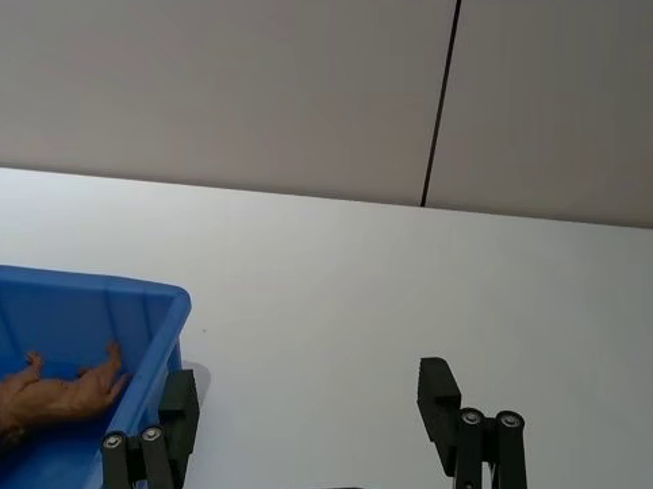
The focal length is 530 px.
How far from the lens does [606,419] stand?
347mm

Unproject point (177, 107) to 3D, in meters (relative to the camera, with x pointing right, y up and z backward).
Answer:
(-0.147, 0.136, -0.517)

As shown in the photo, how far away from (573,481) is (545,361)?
0.094 meters

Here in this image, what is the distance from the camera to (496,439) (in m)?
0.149

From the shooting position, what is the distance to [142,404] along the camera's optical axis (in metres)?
0.248

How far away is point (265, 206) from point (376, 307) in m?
0.172

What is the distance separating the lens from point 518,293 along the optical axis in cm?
44.2

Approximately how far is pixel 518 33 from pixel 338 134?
0.587 feet

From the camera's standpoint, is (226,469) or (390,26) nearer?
(226,469)

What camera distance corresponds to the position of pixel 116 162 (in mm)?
555

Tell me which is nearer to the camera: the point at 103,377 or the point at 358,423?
the point at 103,377

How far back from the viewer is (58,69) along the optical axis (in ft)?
1.638

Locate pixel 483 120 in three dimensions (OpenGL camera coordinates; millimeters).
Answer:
(145, 115, -504)

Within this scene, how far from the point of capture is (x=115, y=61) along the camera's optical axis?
19.40 inches

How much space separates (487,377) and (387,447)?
0.310 ft

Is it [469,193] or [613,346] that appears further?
[469,193]

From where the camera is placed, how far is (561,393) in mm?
362

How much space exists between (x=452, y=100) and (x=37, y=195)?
415 mm

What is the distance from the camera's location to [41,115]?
0.528m

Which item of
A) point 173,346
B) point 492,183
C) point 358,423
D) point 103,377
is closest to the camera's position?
point 173,346

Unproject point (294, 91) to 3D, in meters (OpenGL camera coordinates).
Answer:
(-0.031, 0.146, -0.504)

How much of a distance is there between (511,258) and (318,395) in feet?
0.753

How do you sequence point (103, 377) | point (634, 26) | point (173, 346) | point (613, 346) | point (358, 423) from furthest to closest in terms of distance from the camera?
point (634, 26) > point (613, 346) > point (358, 423) > point (103, 377) > point (173, 346)
